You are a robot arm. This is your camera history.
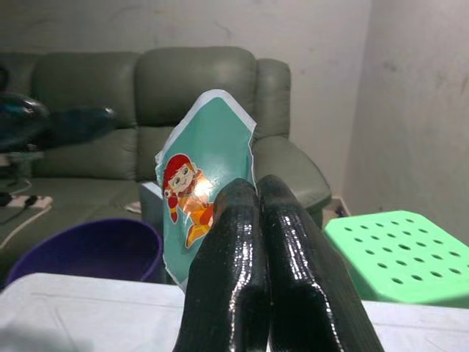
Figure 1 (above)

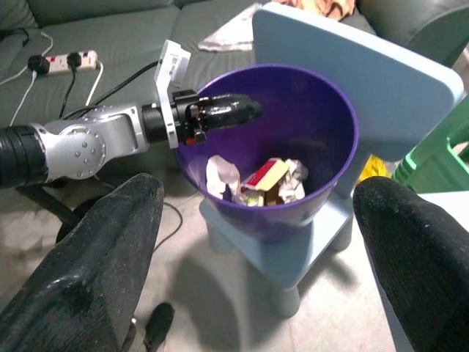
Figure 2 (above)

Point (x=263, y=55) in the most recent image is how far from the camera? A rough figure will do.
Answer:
58 centimetres
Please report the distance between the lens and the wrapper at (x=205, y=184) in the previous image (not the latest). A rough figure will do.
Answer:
13 centimetres
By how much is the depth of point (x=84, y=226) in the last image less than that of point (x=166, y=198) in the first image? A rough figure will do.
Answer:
7 centimetres
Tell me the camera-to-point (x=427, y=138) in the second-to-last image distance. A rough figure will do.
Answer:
86 centimetres
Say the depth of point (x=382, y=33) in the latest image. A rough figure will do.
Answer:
70 centimetres
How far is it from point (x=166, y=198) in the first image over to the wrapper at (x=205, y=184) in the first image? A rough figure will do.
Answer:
2 centimetres
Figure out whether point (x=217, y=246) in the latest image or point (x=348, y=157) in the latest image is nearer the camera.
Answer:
Point (x=348, y=157) in the latest image
